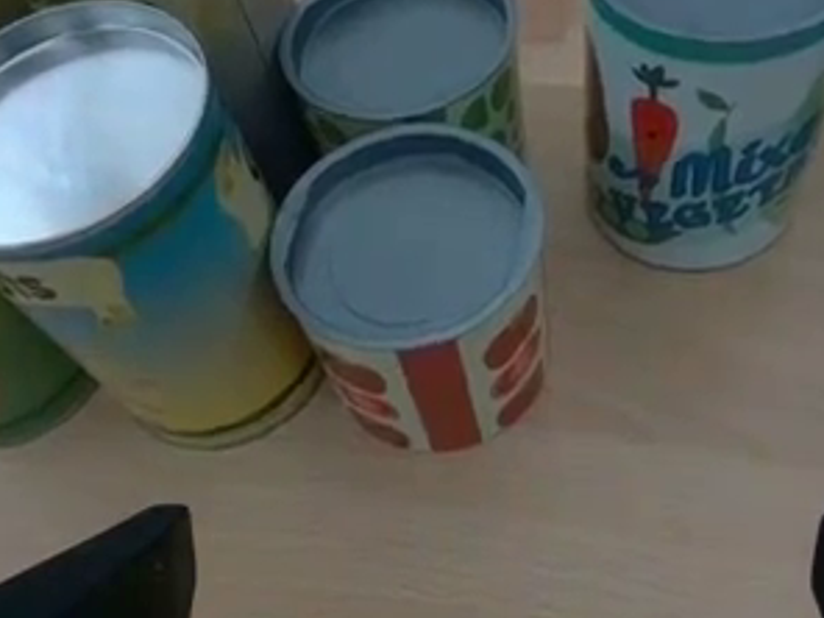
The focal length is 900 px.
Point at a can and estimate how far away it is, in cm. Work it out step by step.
Pixel: (410, 285)
Edge pixels: (403, 126), (411, 446)
Apparent span = √((411 - 403)² + (446 - 126)²) = 320 px
True span ≈ 8.1 cm
Depth = focal length × true span / apparent span = 900 × 8.1 / 320 = 22.8 cm
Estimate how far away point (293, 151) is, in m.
0.26
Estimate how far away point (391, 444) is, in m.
0.25
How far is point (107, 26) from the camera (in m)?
0.20
